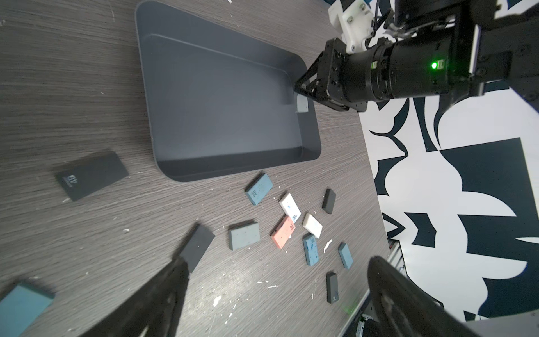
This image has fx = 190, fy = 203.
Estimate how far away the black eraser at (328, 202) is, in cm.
40.5
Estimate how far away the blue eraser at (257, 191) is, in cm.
31.9
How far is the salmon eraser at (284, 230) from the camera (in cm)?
30.8
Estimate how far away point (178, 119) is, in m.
0.236
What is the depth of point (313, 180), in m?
0.398
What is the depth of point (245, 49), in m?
0.300
